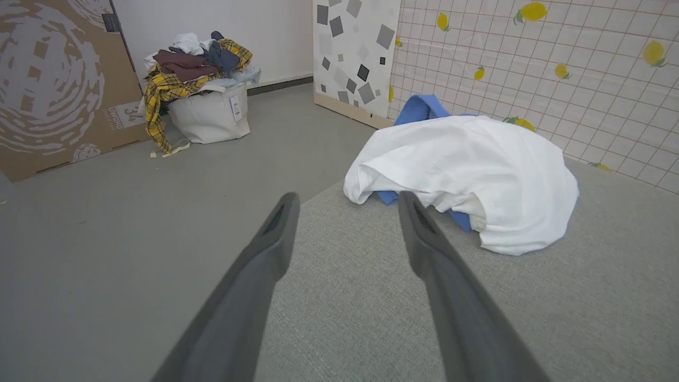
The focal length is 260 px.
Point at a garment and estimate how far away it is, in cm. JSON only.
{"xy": [472, 164], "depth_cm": 26.5}
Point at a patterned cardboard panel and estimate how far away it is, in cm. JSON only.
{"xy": [53, 84], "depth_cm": 89.2}
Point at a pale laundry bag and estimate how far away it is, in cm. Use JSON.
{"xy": [209, 113], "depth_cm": 111.2}
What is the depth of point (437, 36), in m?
0.957
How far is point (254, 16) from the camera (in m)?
1.542
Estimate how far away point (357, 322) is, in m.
0.215
